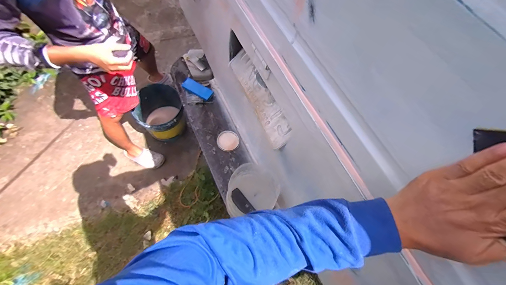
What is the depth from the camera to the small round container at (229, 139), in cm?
101.4
